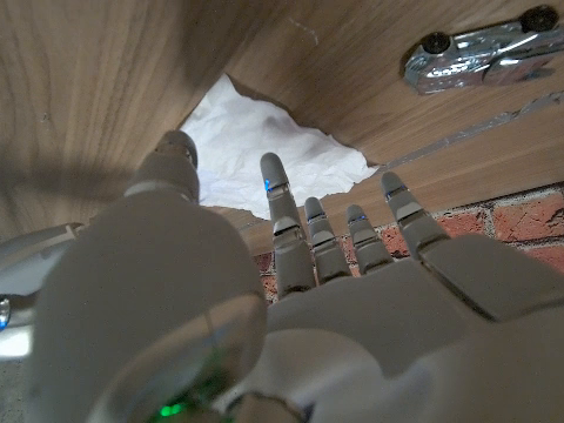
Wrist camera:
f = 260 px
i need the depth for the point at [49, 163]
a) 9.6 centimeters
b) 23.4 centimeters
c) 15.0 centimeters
b
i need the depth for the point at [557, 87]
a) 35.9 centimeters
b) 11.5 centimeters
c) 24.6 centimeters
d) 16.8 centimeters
d
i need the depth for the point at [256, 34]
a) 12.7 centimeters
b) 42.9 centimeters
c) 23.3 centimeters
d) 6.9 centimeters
a
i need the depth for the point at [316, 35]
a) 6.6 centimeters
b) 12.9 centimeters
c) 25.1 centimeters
b
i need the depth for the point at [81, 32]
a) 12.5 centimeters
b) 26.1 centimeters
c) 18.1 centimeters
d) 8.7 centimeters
a
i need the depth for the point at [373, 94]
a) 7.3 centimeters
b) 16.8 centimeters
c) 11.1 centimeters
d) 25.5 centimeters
b
